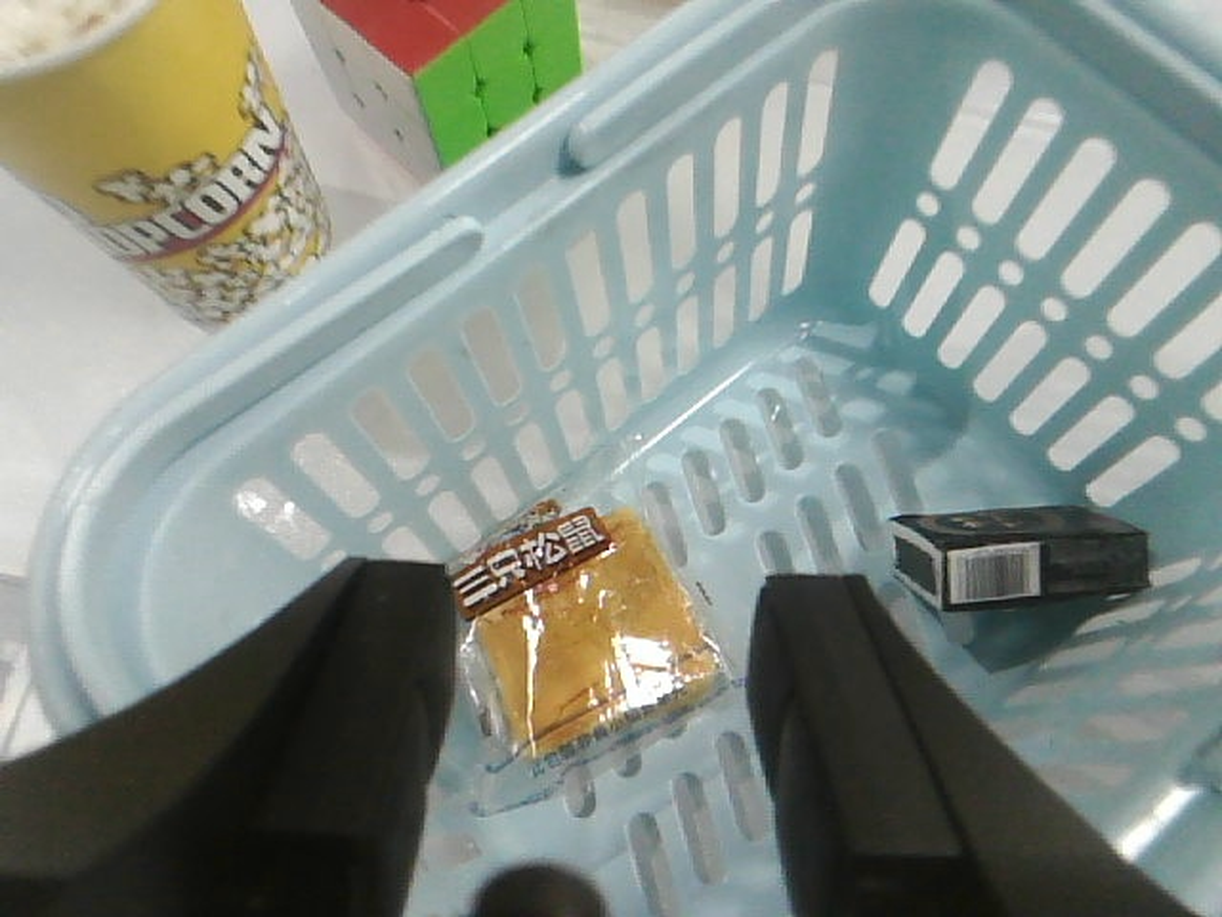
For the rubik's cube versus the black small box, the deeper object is the rubik's cube.
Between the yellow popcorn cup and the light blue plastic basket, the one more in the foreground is the yellow popcorn cup.
